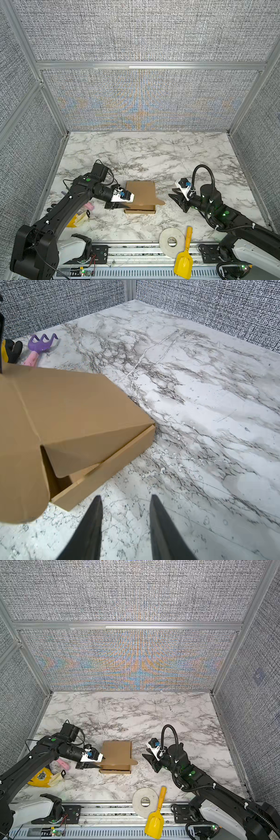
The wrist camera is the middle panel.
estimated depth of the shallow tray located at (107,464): 19.5 centimeters
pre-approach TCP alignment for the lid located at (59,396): left by 7.9 centimeters, up by 2.0 centimeters
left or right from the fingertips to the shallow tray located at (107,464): left
